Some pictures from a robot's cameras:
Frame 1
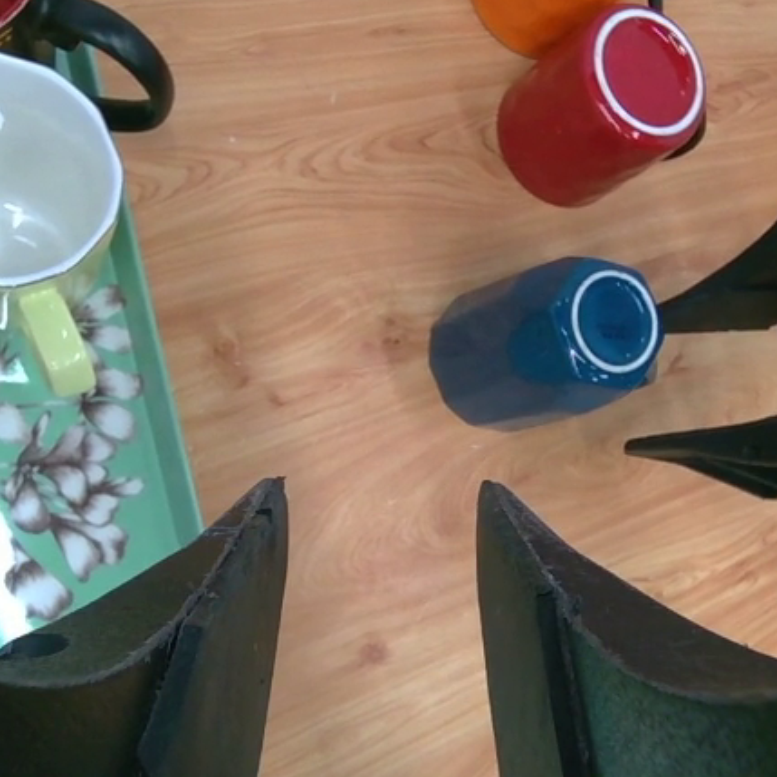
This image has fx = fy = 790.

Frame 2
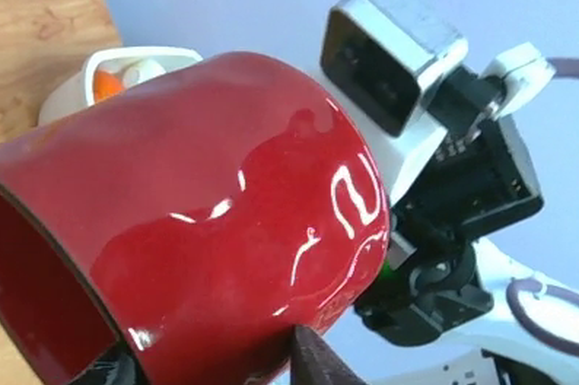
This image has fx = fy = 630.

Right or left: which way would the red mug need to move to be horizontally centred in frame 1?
left
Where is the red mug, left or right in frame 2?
left
